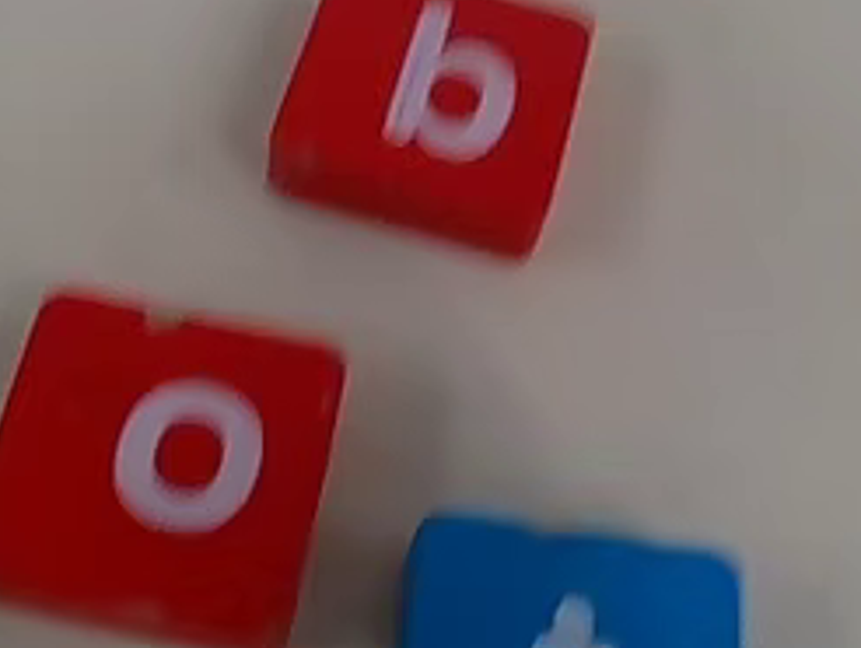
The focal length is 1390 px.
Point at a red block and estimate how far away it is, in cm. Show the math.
Position in the image: (152, 478)
Edges: (116, 626), (187, 319)
Span in pixels = √((187 − 116)² + (626 − 319)²) = 315 px
Actual span ≈ 3.1 cm
Depth = focal length × actual span / span in pixels = 1390 × 3.1 / 315 = 13.7 cm
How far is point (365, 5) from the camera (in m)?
0.16
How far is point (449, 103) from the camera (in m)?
0.16
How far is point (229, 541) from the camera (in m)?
0.13
